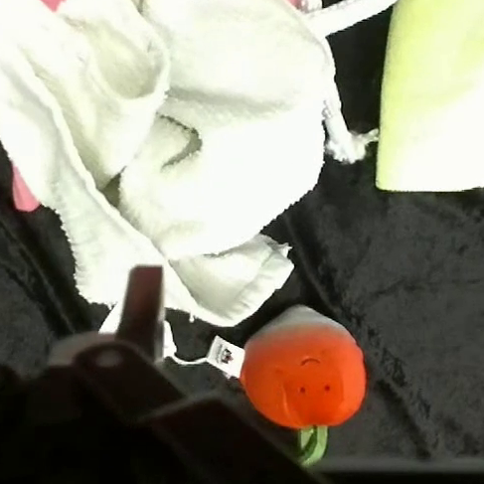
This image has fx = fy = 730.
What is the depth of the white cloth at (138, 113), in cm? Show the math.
Real span ≈ 17.2 cm
Endpoints: (23, 175), (308, 24)
Apparent span = √((308 − 23)² + (175 − 24)²) = 323 px
Distance from the camera = focal length × real span / apparent span = 730 × 17.2 / 323 = 38.9 cm
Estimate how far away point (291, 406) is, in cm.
45.5
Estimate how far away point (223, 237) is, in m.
0.403
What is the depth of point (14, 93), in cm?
37.4
